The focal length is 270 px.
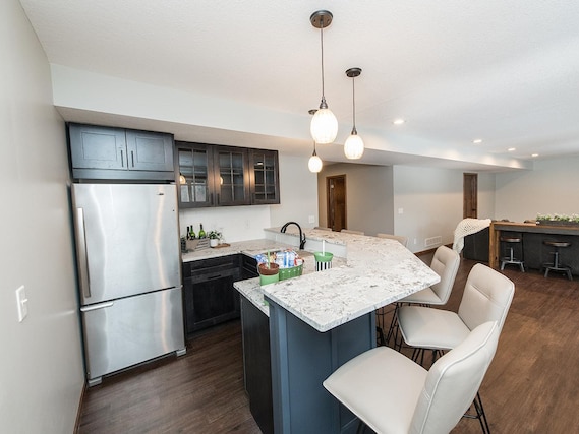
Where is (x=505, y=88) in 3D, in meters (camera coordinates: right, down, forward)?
(2.00, -1.19, 2.44)

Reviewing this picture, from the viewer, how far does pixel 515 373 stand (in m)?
2.17

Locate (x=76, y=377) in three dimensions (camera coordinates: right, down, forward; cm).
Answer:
(-153, 116, 202)

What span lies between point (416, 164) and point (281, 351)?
546cm

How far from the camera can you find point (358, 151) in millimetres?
2100

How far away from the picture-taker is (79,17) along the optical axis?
1.49 meters

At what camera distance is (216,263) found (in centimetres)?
313

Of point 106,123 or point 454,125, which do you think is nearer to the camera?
point 106,123

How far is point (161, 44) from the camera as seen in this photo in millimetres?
1708

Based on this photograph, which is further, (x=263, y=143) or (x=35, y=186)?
(x=263, y=143)

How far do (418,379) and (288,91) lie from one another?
229cm

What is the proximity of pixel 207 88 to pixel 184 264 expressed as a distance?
1.74 m

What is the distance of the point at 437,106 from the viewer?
112 inches

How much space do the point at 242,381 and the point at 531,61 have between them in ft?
11.0

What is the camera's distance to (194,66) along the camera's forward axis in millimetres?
1979

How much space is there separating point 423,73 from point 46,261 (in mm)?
2802

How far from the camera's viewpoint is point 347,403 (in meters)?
1.12

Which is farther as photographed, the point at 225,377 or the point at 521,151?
the point at 521,151

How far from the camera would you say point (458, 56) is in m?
1.85

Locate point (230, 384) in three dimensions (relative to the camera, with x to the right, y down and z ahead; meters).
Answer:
(-0.48, 1.38, 2.25)

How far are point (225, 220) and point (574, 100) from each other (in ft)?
13.9

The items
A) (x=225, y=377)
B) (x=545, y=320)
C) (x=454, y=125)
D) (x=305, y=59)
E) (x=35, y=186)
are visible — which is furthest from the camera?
(x=454, y=125)

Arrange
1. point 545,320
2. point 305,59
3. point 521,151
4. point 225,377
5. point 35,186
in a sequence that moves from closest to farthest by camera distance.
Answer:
point 35,186 → point 305,59 → point 225,377 → point 545,320 → point 521,151
